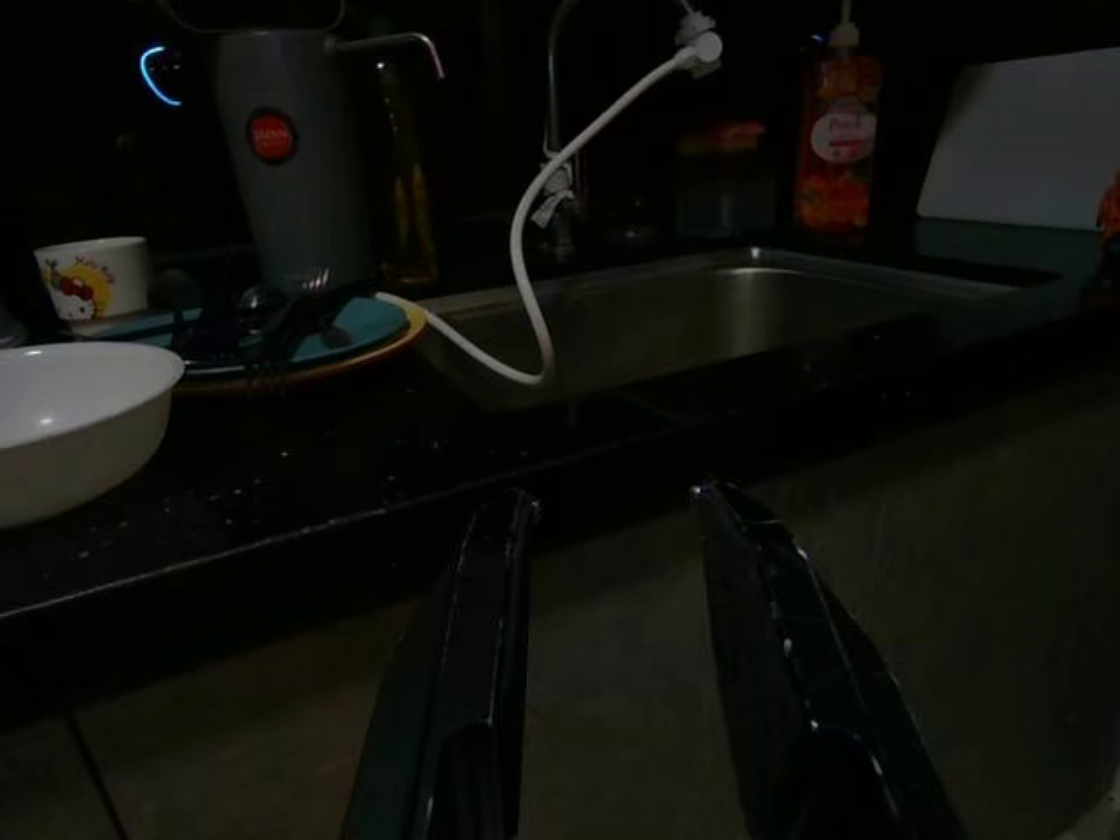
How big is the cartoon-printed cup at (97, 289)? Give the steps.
Actual size ≈ 6.8 cm
Opposite edges: (91, 239), (101, 317)
Size in the image = √((101 − 91)² + (317 − 239)²) = 79 px
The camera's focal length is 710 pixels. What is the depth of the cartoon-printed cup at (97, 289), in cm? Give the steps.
Distance = focal length × actual size ÷ size in the image = 710 × 6.8 ÷ 79 = 61.1 cm
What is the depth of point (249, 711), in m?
0.340
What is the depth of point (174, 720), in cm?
32.5
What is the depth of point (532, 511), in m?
0.102
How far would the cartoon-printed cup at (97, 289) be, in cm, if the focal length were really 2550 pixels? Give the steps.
Distance = focal length × actual size ÷ size in the image = 2550 × 6.8 ÷ 79 = 219.5 cm
